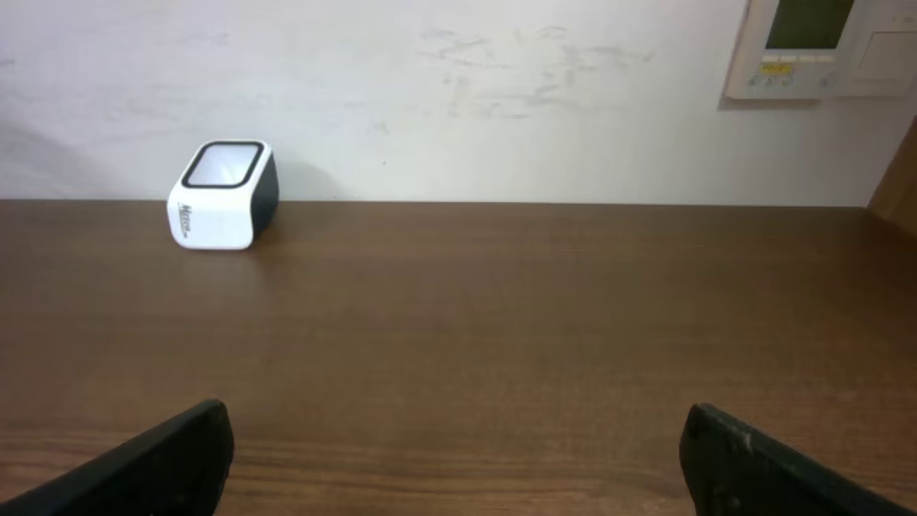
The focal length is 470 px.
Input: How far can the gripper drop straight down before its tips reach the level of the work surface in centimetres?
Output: I'd estimate 16.9 cm.
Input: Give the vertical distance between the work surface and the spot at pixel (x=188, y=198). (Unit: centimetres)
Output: It's 6.0 cm up.
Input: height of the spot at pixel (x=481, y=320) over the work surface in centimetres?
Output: It's 0.0 cm up.
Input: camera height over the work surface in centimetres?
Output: It's 24.5 cm up.
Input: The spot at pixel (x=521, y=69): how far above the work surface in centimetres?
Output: It's 17.2 cm up.
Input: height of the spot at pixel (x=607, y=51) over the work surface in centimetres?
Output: Its height is 19.4 cm.
